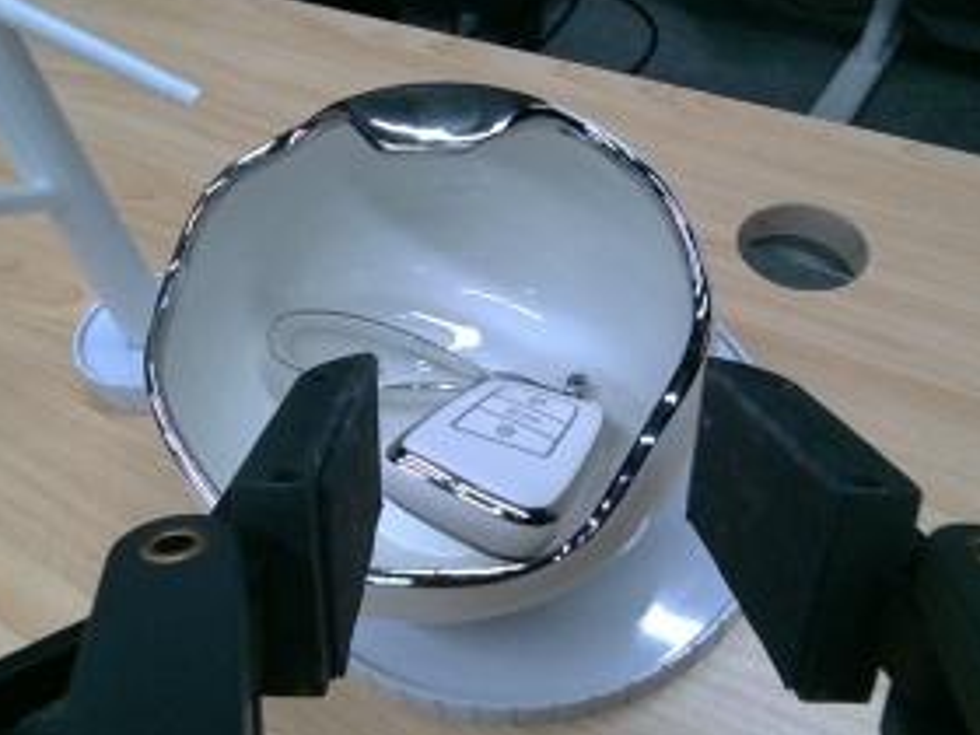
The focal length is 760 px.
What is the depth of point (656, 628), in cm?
20.3
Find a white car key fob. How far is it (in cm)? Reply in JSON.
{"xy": [488, 463], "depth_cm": 16.3}
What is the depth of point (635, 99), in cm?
36.8
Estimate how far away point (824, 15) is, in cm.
155.4
